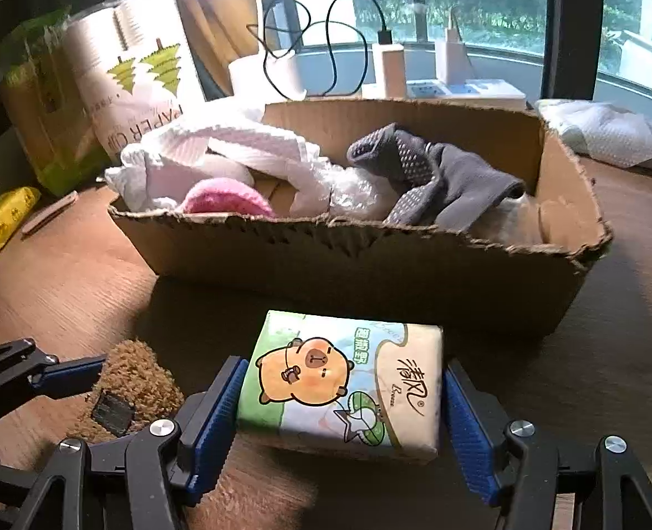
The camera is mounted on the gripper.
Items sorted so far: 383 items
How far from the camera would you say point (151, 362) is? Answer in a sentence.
The depth is 14.7 centimetres.

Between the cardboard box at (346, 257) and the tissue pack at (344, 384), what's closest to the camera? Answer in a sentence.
It looks like the tissue pack is nearer.

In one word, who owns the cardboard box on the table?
Unknown

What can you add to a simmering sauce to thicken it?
A cornstarch slurry

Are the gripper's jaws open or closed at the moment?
The jaws on either side of the pack are open.

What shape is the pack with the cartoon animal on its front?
It is a rectangular block.

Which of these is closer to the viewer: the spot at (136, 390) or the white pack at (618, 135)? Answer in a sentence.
That would be the spot at (136, 390).

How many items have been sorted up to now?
So far, 383 items have been sorted.

